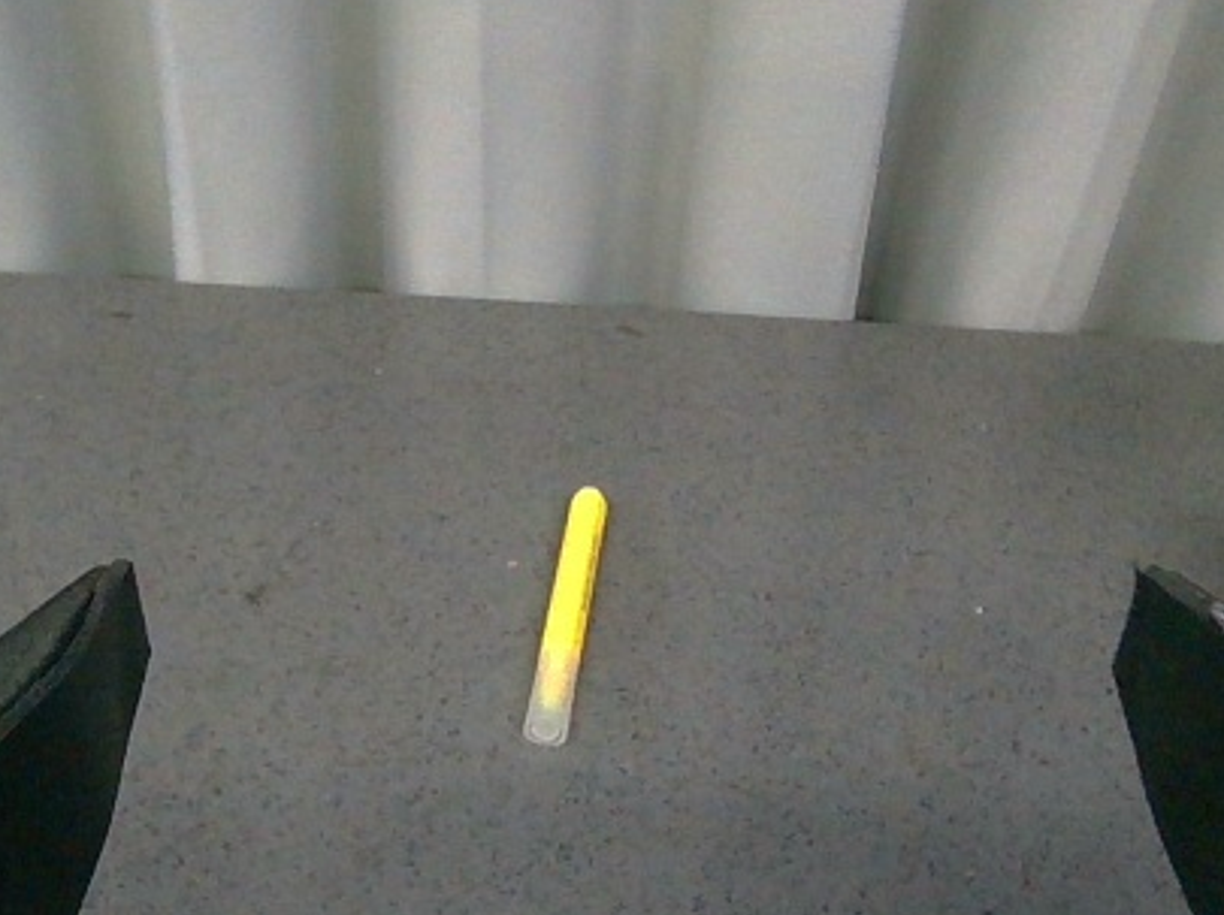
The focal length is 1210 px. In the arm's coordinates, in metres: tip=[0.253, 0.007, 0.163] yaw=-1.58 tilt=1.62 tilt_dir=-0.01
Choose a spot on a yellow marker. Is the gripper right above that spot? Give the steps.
Yellow marker: at (548, 723)
Spot straight below the gripper: below the image
Error right in the image ≈ 0.012 m
Error up in the image ≈ 0.238 m
Image right, in the arm's axes = (cos(yaw), sin(yaw)) = (cos(-1.58), sin(-1.58)) = (-0.009, -1.000)
Image up, in the arm's axes = (-sin(yaw), cos(yaw)) = (1.000, -0.009)
Move = error right × image right + error up × image up = 0.012 × (-0.009, -1.000) + 0.238 × (1.000, -0.009) = (0.238, -0.014) m
Target = tip + move = (0.253, 0.007) + (0.238, -0.014) = (0.491, -0.007) m
Distance to move = √(0.238² + (-0.014)²) = 0.238 m
Lined up (within 0.02 m)? 0.238 ≥ 0.02, so no
